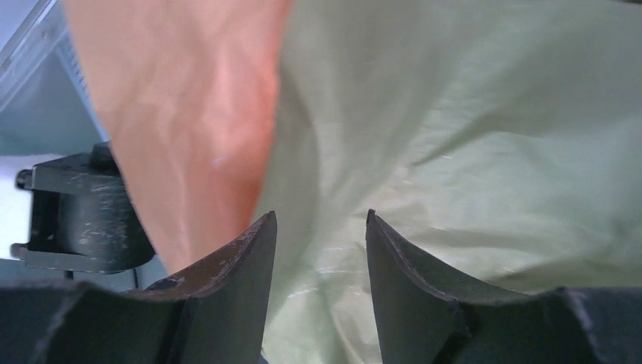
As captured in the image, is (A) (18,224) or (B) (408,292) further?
(A) (18,224)

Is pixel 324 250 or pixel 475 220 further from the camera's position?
pixel 324 250

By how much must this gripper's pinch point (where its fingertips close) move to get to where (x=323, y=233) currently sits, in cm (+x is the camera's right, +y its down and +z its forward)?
(0.1, 2.5, 12.1)

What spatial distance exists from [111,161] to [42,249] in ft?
0.223

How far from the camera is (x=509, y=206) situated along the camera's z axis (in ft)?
0.690

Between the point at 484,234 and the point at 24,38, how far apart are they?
56.9cm

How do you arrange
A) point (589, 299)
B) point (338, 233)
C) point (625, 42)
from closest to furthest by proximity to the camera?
1. point (589, 299)
2. point (625, 42)
3. point (338, 233)

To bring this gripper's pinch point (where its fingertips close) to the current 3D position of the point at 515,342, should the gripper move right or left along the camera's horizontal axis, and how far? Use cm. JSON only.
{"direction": "right", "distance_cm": 2.5}

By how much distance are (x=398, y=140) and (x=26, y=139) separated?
487mm

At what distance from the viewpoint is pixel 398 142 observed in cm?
23.9

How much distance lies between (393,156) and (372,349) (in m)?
0.157

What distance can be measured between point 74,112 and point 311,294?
364 mm

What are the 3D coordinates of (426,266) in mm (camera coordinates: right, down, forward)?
(27, 22, 85)

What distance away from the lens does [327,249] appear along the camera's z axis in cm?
27.3

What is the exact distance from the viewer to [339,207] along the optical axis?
0.262m

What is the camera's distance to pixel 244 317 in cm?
8.7

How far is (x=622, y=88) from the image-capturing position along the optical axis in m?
0.157

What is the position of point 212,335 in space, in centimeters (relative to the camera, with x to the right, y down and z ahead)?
(-2.1, 2.9, 6.2)

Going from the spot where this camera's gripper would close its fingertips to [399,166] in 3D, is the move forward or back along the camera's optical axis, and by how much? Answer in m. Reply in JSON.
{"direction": "forward", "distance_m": 0.092}

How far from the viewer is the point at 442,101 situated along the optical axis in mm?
216

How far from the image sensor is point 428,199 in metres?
0.229

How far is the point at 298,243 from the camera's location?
278 millimetres

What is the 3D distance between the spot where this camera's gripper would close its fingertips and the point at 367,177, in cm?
11.2

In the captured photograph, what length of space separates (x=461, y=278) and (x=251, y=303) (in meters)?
0.058

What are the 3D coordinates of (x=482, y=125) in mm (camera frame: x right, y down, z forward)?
(97, -35, 199)

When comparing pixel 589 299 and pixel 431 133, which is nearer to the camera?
pixel 589 299

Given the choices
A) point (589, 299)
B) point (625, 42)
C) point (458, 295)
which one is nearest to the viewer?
point (589, 299)
